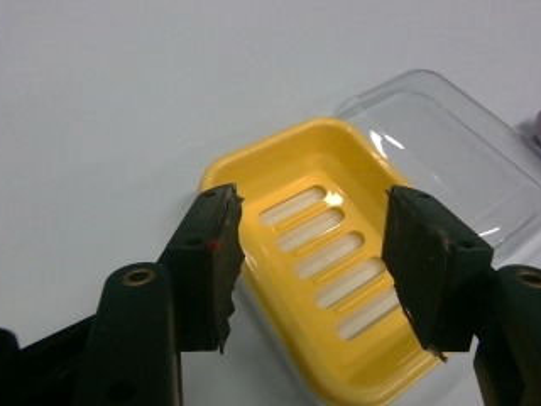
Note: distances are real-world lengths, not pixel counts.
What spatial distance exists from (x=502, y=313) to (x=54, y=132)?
0.853 feet

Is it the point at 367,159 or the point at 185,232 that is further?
the point at 367,159

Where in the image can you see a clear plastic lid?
[464, 156]

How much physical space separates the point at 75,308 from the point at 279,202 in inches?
4.56

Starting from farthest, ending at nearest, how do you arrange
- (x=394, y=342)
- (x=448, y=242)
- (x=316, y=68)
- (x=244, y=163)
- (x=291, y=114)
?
(x=316, y=68)
(x=291, y=114)
(x=244, y=163)
(x=394, y=342)
(x=448, y=242)

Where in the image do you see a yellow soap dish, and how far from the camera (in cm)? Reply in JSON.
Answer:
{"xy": [318, 254], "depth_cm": 19.2}

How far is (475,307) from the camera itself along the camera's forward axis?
7.5 centimetres

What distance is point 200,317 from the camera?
0.08 metres

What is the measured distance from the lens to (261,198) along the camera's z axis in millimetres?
205

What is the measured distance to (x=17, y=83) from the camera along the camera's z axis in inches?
10.33

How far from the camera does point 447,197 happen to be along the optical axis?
220mm

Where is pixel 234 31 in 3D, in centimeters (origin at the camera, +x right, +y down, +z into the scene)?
(-3.0, -14.2, 30.3)

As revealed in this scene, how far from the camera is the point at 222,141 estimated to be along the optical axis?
9.42 inches

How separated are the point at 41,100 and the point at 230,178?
6.38 inches

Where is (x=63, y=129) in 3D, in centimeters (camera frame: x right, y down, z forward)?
(-13.5, -4.8, 24.1)

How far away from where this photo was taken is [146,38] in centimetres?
29.5

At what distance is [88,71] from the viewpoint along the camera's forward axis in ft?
0.89

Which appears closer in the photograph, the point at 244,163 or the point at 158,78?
the point at 244,163
